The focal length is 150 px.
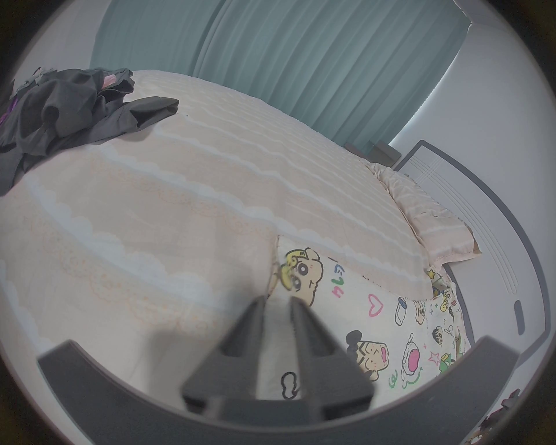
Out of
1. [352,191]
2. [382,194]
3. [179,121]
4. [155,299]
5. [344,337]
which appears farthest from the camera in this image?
[382,194]

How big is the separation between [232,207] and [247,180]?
0.152 ft

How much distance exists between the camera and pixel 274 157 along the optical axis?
0.766ft

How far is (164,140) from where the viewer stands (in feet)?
0.452

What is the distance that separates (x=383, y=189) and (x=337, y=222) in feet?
1.965

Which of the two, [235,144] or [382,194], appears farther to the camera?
[382,194]

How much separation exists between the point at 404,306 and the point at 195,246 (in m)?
0.228

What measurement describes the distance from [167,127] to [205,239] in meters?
0.186

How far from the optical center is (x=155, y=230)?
0.081 meters

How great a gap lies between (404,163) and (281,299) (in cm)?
139.8

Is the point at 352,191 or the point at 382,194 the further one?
the point at 382,194

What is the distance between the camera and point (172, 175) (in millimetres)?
114

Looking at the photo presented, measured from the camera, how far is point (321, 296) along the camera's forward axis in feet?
0.325

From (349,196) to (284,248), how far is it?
231mm

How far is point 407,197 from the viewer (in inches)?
20.37

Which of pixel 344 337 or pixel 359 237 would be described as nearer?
pixel 344 337

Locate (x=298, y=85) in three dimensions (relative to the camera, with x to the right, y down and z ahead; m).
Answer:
(0.157, -1.029, 0.873)

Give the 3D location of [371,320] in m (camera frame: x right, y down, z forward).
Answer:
(0.081, 0.083, 0.101)

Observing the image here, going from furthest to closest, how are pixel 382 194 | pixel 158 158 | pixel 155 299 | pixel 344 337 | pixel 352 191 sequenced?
pixel 382 194, pixel 352 191, pixel 158 158, pixel 344 337, pixel 155 299

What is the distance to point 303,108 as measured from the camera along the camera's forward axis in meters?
1.007

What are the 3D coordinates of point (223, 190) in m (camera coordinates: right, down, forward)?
(-0.049, -0.029, 0.131)

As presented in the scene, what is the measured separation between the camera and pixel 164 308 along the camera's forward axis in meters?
0.059

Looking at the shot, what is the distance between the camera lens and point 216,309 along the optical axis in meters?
0.071
